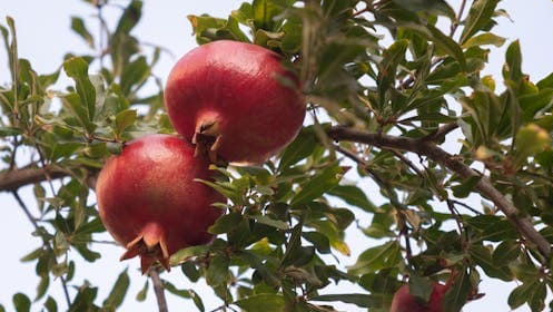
Question: At what distance from the camera does the ripe pomegranate seen at (234, 101) appear?
A: 30.7 inches B: 7.7 inches C: 15.4 inches D: 3.9 inches
Answer: A

Question: Report the point-to-point distance between the surface at (200, 111) and the ripe pomegranate seen at (234, 101).
A: 0.4 inches B: 0.6 inches C: 0.2 inches D: 1.1 inches
Answer: D

Question: Please compute the straight-line distance between the surface at (480, 30) and the green leaf seen at (81, 91).
A: 11.0 inches B: 17.2 inches
Answer: A

Question: The green leaf seen at (81, 91) — depth?
A: 35.2 inches B: 56.4 inches C: 13.7 inches D: 21.9 inches
Answer: A

Question: Estimate the real-world distance between the surface at (201, 157) and the surface at (474, 29).
A: 8.3 inches B: 4.2 inches C: 2.1 inches D: 1.1 inches
Answer: A

Question: In this picture, how far from the camera is the surface at (474, 29)?
A: 135.0 inches B: 267.4 inches C: 34.4 inches D: 68.1 inches
Answer: C

